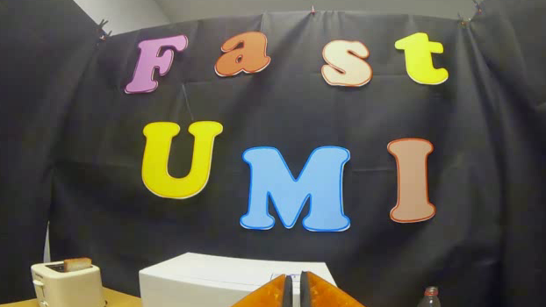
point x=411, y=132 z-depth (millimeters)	846
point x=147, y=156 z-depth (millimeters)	975
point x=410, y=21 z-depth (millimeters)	1012
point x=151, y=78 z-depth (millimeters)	1098
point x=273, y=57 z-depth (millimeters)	1039
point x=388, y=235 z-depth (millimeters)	764
